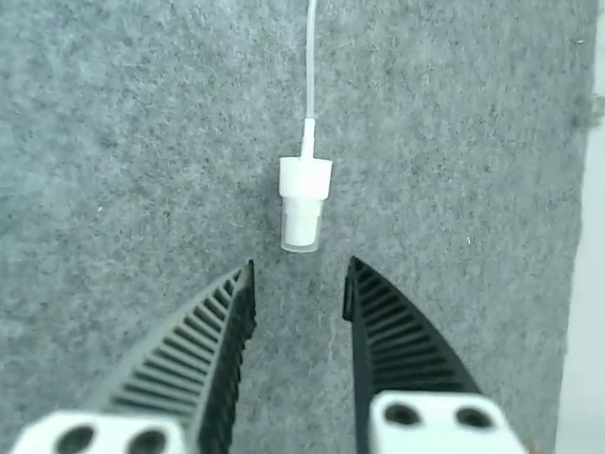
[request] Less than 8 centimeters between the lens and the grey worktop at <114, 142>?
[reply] nope
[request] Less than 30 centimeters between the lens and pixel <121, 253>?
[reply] yep
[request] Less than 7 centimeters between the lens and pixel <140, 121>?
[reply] nope
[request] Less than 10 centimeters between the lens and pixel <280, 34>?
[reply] nope
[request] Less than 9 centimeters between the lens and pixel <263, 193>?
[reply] nope
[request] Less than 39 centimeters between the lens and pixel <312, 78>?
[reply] yep
